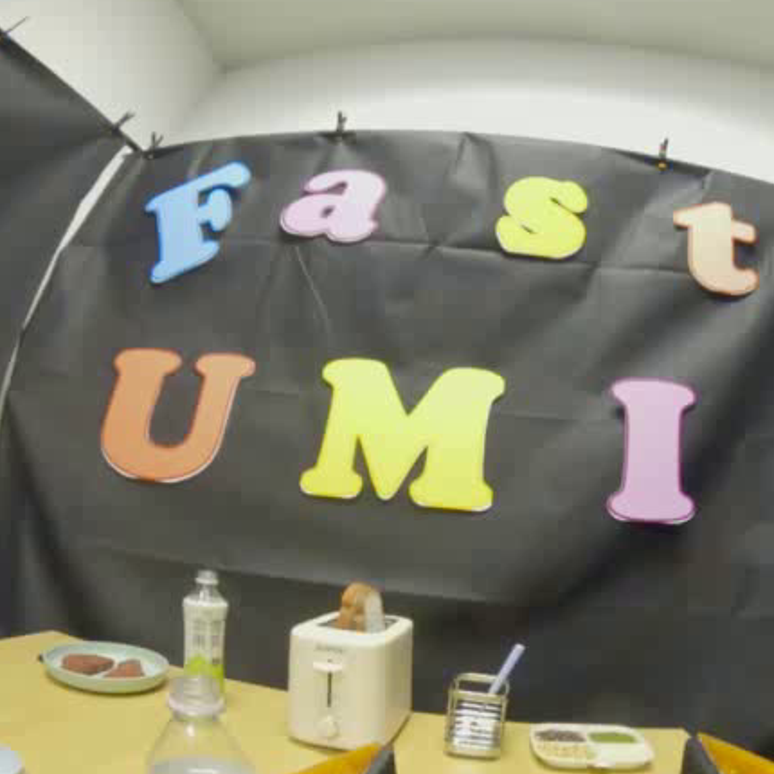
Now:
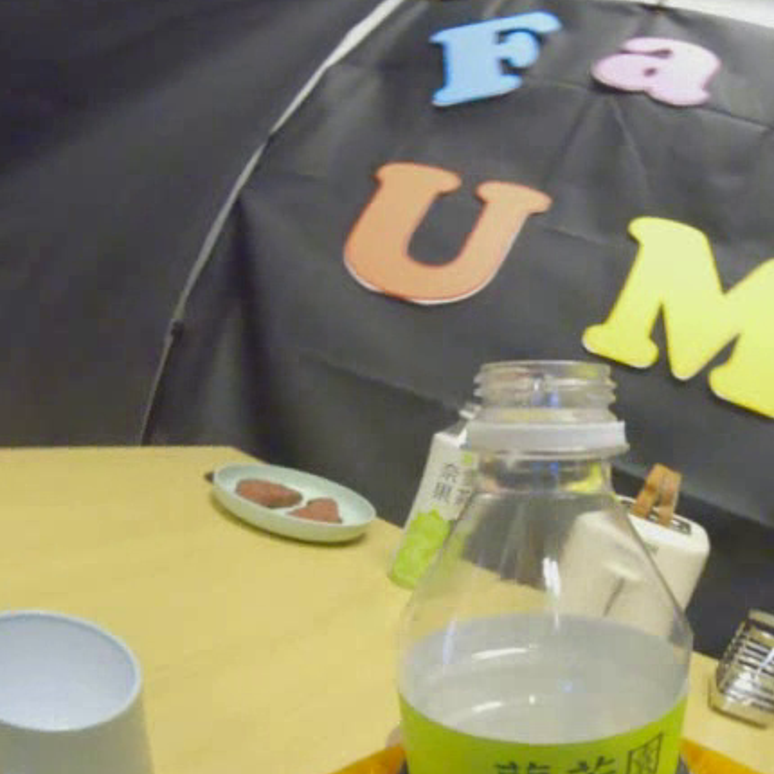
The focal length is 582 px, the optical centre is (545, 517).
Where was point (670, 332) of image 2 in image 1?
[369, 460]
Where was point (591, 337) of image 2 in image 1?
[306, 481]
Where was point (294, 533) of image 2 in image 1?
[113, 689]
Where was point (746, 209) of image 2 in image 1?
[418, 329]
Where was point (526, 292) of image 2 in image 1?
[248, 453]
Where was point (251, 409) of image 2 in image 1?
[59, 597]
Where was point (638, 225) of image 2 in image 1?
[329, 370]
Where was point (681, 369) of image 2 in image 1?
[384, 490]
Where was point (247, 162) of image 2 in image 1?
[8, 362]
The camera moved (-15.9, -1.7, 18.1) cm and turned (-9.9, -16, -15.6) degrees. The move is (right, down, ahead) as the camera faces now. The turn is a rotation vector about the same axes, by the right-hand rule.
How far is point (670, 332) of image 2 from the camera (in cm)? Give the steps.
In image 1: (369, 460)
Lens distortion: too large to triangulate
Depth by eye ≈ 78.5 cm
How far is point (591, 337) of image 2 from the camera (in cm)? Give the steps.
In image 1: (306, 481)
Lens distortion: too large to triangulate
Depth by eye ≈ 80.2 cm
